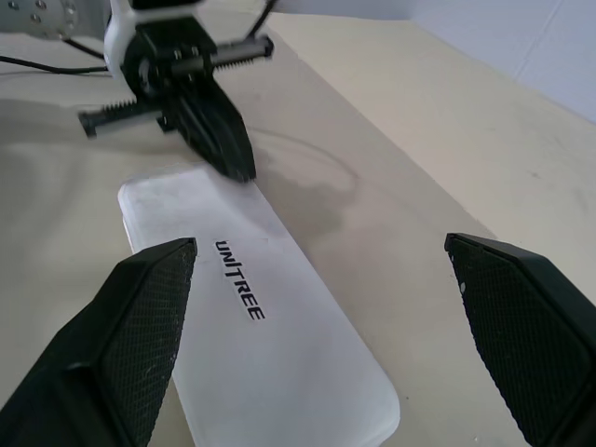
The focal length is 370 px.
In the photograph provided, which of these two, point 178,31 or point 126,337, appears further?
point 178,31

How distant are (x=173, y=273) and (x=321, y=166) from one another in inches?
10.32

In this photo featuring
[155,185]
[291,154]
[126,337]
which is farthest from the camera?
[291,154]

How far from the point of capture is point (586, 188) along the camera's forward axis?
422 millimetres

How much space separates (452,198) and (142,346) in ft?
1.086

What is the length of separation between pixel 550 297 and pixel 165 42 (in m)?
0.196

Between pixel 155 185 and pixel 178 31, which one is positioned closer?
pixel 178 31

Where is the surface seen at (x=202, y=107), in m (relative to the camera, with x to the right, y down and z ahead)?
(-0.048, -0.062, 0.196)

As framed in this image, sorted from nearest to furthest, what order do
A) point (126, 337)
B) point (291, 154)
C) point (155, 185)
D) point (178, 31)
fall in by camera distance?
point (126, 337), point (178, 31), point (155, 185), point (291, 154)

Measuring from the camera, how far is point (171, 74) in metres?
0.193

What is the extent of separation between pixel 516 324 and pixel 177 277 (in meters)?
0.074

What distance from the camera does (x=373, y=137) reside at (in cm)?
40.0

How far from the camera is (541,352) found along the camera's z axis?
6.5cm

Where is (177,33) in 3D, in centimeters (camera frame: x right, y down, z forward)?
(-6.1, -10.0, 19.1)

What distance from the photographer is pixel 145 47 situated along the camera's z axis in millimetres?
187

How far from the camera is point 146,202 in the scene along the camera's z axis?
23.5 centimetres

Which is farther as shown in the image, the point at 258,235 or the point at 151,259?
the point at 258,235

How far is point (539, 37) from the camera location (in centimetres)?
62.5

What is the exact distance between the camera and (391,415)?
167mm

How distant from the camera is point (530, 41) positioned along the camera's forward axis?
638 millimetres

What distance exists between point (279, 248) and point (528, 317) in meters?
0.167

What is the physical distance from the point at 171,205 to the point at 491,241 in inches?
7.61

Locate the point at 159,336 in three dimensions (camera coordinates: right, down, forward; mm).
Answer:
(-27, 23, 75)
